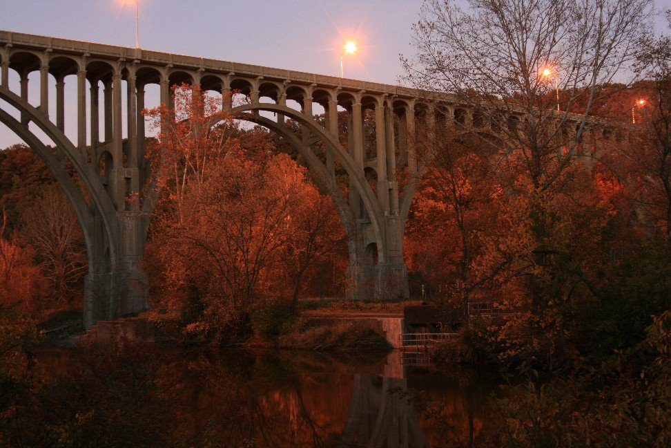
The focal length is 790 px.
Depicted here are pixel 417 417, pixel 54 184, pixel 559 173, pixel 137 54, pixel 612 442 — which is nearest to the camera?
pixel 612 442

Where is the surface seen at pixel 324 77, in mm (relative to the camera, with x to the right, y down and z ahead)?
(-496, -6386, 34219)

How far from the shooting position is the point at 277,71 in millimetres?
32625

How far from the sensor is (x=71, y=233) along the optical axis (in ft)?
129

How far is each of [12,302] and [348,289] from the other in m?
13.9

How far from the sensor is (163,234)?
27047mm

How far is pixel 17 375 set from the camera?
858 cm

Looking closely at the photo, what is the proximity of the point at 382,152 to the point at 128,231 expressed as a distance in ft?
41.5

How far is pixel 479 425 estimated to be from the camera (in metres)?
13.3

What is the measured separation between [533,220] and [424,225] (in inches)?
880

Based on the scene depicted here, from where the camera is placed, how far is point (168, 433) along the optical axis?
925 centimetres

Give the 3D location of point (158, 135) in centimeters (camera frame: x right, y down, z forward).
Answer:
(-639, -320, 2838)

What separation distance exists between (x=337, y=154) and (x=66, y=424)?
27523 mm

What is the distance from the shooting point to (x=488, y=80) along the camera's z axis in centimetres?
1764

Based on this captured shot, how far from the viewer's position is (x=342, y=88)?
35.1 meters

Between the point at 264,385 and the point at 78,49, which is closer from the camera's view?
the point at 264,385

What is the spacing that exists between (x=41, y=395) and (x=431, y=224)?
2977 centimetres

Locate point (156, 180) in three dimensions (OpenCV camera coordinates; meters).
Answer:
(-6.46, -1.56, 28.36)

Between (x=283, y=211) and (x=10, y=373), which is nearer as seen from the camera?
(x=10, y=373)

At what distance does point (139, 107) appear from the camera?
2978cm

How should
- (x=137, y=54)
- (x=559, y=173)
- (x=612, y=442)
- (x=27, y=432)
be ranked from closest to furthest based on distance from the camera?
(x=612, y=442) → (x=27, y=432) → (x=559, y=173) → (x=137, y=54)

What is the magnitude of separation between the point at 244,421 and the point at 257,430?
566mm

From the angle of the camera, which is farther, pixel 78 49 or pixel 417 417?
pixel 78 49
